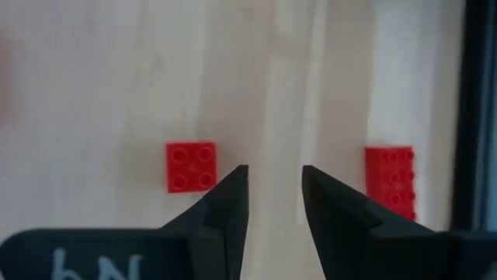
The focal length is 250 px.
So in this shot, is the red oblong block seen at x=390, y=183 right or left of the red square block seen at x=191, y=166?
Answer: Right.
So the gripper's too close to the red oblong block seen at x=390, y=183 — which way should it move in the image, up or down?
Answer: Up.
